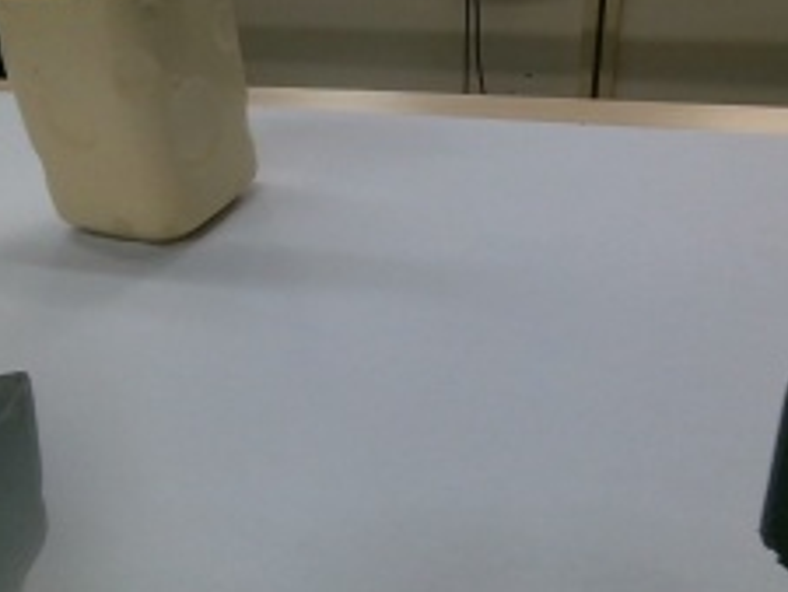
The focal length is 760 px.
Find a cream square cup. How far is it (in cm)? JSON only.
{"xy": [124, 64], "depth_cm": 29.2}
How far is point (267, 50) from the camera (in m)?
1.618
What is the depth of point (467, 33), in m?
1.453
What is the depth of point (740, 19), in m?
1.281
